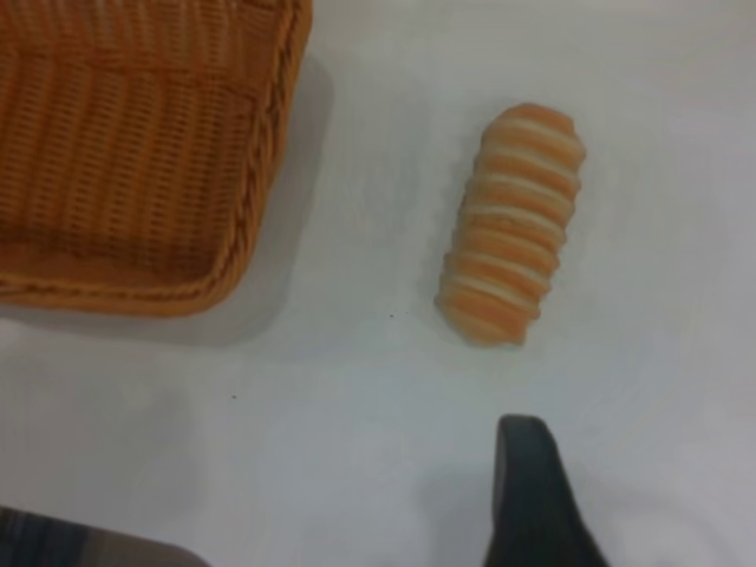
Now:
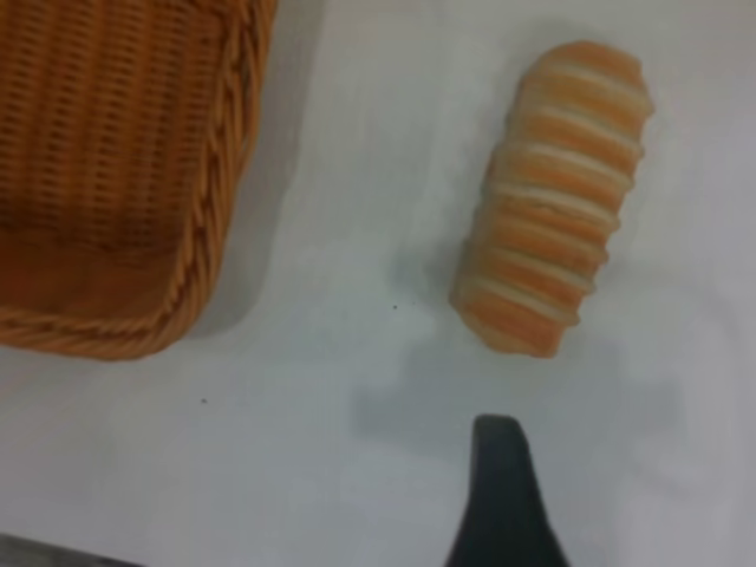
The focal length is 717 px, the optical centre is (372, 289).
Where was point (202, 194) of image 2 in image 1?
[243, 196]
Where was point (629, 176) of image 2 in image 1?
[570, 200]
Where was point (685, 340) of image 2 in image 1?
[632, 337]
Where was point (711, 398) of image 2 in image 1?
[658, 385]
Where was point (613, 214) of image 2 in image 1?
[560, 228]
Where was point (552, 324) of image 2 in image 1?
[517, 311]
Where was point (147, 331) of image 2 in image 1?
[198, 292]
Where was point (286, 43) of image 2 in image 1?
[302, 118]
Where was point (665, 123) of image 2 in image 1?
[599, 170]
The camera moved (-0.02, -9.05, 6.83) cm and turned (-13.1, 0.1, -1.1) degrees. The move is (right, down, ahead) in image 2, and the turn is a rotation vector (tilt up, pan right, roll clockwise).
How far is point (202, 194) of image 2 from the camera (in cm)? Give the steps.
Same point in image 1: (243, 196)
Lens distortion: small
With the camera's turn undone = (243, 196) rotated by (13.1, -0.1, 1.1) degrees = (238, 18)
Parallax in y = 18 - 194 = -176 px
Pixels from centre = 18 - 289 = -271 px
Depth = (focal length × move down - pixels from centre × move ahead) / parallax = (717 × (-9.05) - (-271) × 6.83) / (-176) = (-6488.85 - (-1850.93)) / (-176) = -4637.92 / (-176) = 26.4 cm
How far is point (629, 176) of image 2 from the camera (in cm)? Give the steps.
Same point in image 1: (570, 200)
Lens distortion: small
With the camera's turn undone = (570, 200) rotated by (13.1, -0.1, 1.1) degrees = (583, 30)
Parallax in y = 30 - 176 = -146 px
Pixels from centre = 30 - 289 = -259 px
Depth = (focal length × move down - pixels from centre × move ahead) / parallax = (717 × (-9.05) - (-259) × 6.83) / (-146) = (-6488.85 - (-1768.97)) / (-146) = -4719.88 / (-146) = 32.3 cm
